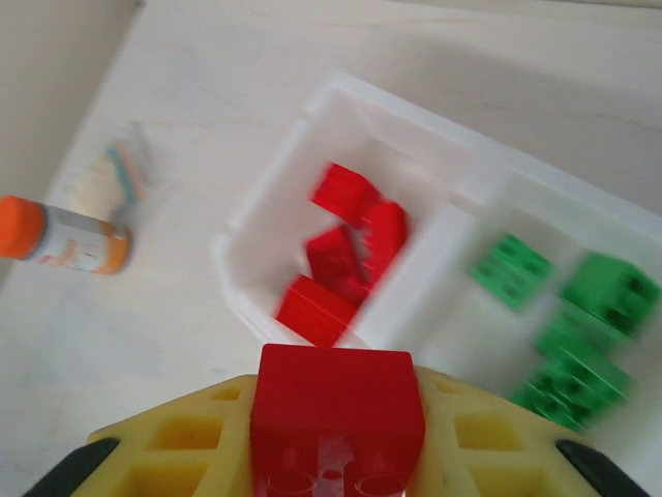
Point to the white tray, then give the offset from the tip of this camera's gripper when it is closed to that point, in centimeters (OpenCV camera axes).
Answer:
(409,295), offset (3.9, -1.0, 11.0)

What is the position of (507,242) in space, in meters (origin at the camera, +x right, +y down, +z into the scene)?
(0.099, -0.003, 0.225)

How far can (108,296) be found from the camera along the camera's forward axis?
16.56 inches

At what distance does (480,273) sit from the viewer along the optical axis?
0.226 metres

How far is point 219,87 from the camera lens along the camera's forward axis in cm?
41.3

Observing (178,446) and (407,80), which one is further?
(407,80)

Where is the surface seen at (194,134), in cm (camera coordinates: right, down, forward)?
(-13.8, -11.7, 41.6)

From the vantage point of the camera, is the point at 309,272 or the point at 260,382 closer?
the point at 260,382

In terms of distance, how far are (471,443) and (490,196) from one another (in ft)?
0.501

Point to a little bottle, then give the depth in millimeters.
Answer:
[66, 238], 358 millimeters

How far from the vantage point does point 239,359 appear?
333mm

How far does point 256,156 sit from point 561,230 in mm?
255

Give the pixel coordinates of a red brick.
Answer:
[337, 414]

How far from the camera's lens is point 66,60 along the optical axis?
1.716 feet

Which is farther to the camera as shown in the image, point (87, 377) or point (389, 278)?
point (87, 377)

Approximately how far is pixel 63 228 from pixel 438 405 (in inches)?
15.00

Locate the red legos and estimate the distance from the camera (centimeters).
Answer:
[345, 243], 28.6 centimeters

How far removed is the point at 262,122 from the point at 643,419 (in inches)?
13.73

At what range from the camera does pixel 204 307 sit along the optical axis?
361 millimetres

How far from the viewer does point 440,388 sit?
8.3 centimetres

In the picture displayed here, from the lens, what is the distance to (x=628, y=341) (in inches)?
8.65

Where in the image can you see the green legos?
(569, 320)
